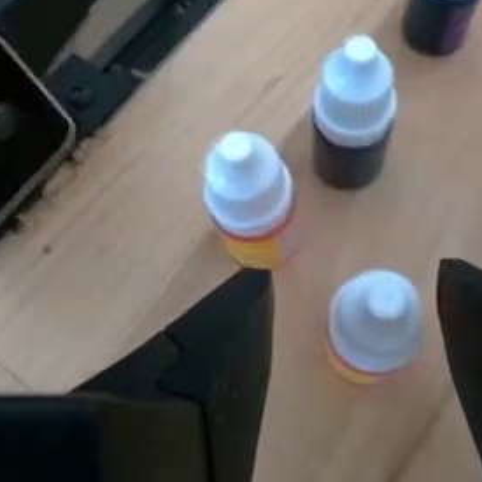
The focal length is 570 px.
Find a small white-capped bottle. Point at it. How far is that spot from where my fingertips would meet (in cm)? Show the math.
Where the fingertips would meet: pixel (357, 279), depth ≈ 10.9 cm
Small white-capped bottle: pixel (248, 177), depth ≈ 10.3 cm
Ahead = object depth − fingertip depth = 10.3 − 10.9 = -0.6 cm
Right of the fingertips ≈ -2.0 cm
Down from the fingertips ≈ -1.9 cm
Straight-line distance = √(ahead² + right² + down²) = √((-0.6)² + (-2.0)² + (-1.9)²) = 2.8 cm
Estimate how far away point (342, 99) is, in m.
0.112
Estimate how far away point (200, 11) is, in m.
0.169
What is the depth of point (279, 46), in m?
0.164
